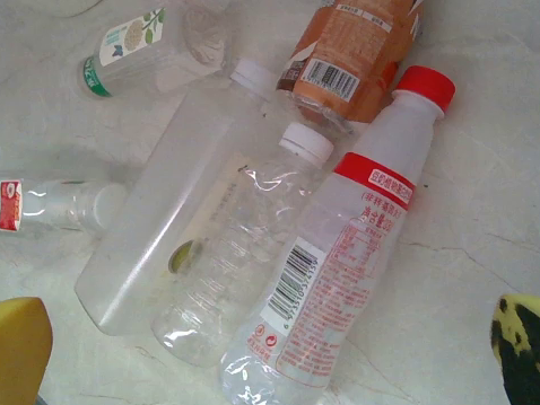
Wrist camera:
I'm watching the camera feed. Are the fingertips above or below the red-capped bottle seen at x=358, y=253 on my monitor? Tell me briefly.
The fingertips appear below the red-capped bottle seen at x=358, y=253 in the picture.
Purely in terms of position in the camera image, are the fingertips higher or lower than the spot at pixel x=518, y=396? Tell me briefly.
The fingertips are higher in the camera image.
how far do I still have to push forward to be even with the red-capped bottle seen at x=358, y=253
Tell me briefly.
About 106mm along the axis.
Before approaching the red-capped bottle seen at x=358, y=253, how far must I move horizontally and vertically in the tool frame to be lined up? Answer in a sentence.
Move 45mm right and 68mm down.
